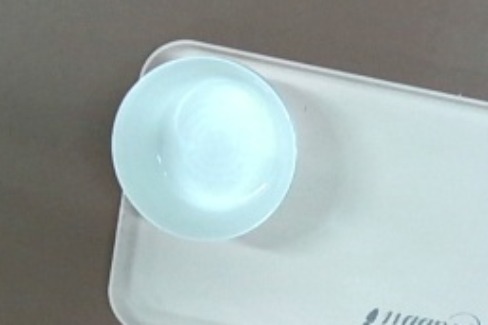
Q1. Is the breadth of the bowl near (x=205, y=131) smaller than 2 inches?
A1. No

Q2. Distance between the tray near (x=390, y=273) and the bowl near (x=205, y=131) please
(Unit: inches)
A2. 6.6 inches

